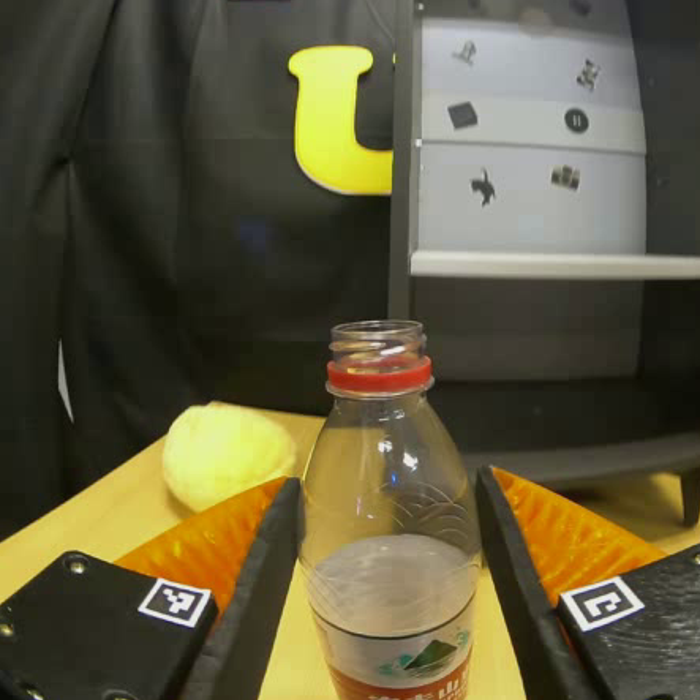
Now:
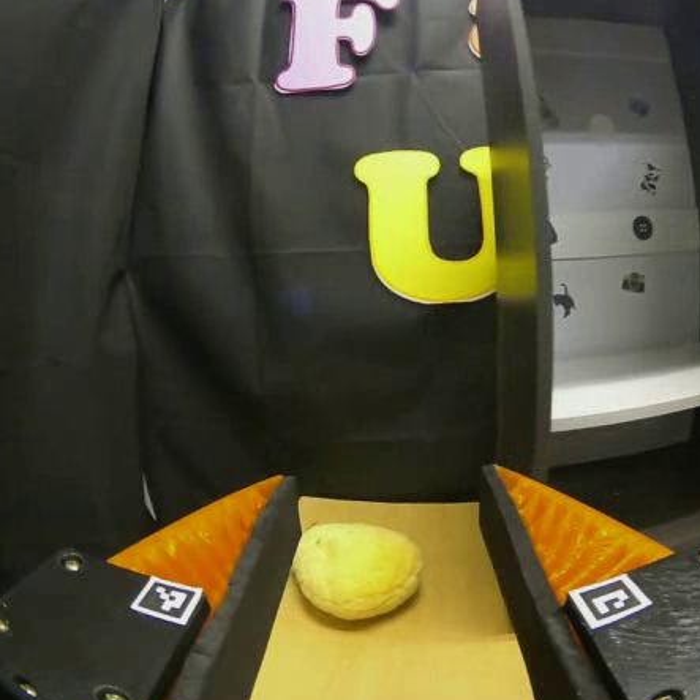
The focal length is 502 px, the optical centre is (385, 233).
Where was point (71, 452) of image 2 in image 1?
out of view
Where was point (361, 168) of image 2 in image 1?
[294, 61]
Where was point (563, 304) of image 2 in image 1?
[482, 190]
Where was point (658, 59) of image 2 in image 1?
out of view
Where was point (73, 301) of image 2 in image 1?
[14, 184]
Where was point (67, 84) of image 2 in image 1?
out of view
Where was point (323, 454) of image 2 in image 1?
[230, 351]
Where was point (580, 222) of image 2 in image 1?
[505, 107]
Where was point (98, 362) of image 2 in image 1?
[31, 248]
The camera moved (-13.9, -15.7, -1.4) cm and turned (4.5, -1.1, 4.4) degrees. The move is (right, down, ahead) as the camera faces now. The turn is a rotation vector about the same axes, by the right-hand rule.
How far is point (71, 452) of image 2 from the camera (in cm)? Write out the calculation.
Same point in image 1: out of view, so can't triangulate
Depth by eye ≈ 82.0 cm
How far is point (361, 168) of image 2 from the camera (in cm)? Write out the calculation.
Same point in image 1: (294, 61)
Lens distortion: too large to triangulate
Depth by eye ≈ 101.4 cm
